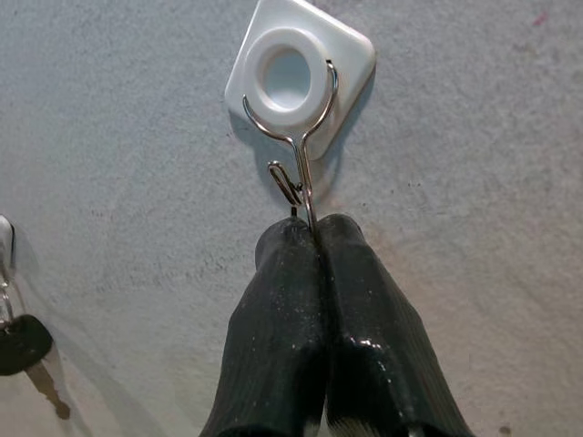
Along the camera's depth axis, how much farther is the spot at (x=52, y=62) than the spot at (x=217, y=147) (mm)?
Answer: around 32 mm
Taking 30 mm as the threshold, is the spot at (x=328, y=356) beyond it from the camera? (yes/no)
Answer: yes
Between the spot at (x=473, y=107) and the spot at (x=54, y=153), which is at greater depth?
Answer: the spot at (x=54, y=153)
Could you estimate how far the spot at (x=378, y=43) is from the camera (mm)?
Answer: around 101 mm
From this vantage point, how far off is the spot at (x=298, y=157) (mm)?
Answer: around 117 mm
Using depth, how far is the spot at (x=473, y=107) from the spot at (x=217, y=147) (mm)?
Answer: around 87 mm
